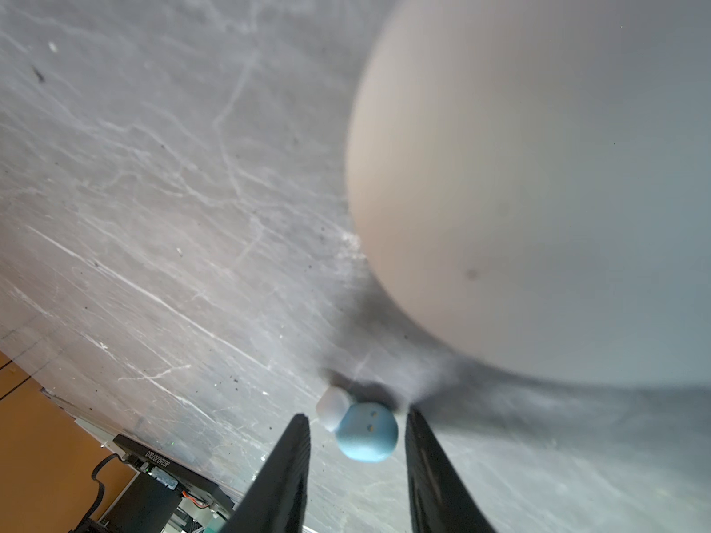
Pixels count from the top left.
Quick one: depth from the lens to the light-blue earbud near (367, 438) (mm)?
90 mm
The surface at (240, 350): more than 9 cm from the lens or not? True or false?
True
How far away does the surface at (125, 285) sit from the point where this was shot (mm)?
127 mm
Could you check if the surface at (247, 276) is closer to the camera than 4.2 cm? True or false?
False
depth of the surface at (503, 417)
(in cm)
7.9 cm
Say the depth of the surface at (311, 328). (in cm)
9.0 cm
